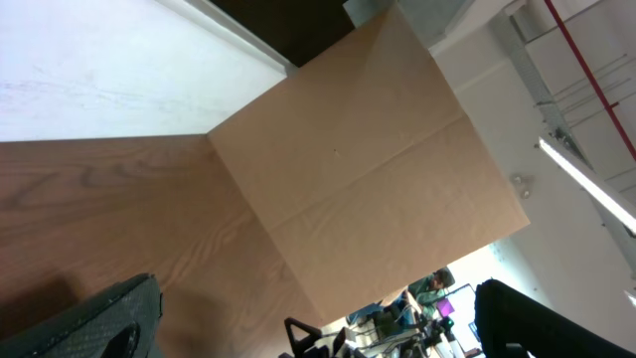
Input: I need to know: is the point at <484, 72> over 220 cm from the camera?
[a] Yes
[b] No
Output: a
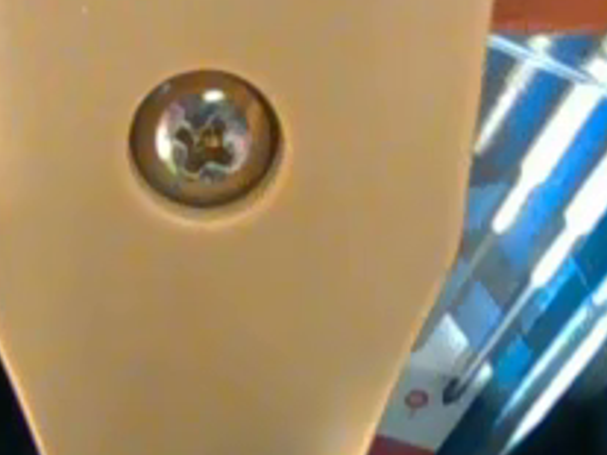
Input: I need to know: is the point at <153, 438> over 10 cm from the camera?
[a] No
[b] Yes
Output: a
